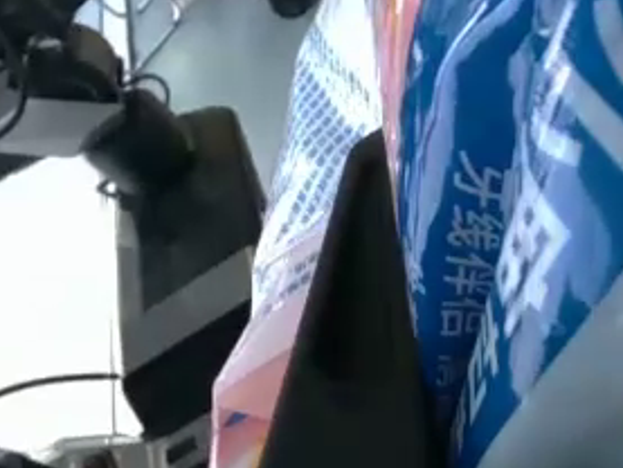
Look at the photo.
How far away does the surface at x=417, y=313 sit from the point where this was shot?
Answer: Roughly 80 millimeters.
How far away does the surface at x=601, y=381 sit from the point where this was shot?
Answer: Roughly 61 millimeters.
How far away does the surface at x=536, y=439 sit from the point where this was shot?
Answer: Roughly 67 millimeters.
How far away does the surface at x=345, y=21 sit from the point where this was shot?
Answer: Roughly 126 millimeters.
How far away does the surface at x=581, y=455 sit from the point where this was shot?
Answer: Roughly 67 millimeters.
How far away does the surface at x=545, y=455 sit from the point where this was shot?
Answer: Roughly 68 millimeters.
